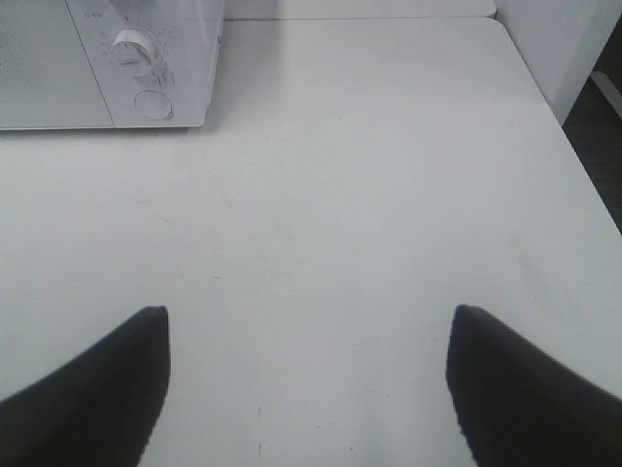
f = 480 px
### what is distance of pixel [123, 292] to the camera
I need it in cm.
roughly 40.4 centimetres

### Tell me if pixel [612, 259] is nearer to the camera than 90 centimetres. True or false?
true

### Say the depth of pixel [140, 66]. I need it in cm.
roughly 43.5 centimetres

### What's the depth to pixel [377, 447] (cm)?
roughly 33.0 centimetres

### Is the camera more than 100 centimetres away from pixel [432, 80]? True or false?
false

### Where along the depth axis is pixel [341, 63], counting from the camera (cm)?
roughly 61.7 centimetres

